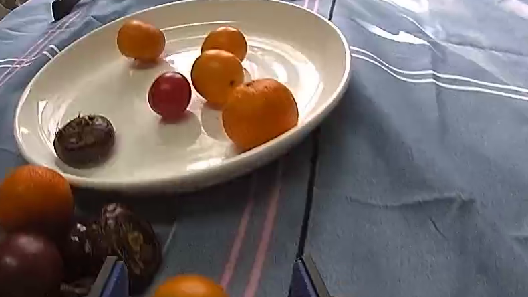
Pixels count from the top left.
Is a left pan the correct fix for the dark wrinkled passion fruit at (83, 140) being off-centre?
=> yes
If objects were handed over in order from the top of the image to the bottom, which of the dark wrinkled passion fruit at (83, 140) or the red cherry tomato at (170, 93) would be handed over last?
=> the dark wrinkled passion fruit
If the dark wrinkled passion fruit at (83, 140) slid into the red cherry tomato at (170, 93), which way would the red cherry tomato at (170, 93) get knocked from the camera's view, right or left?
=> right
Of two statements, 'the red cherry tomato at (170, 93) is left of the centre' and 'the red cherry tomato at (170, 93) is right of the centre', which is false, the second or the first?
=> the second
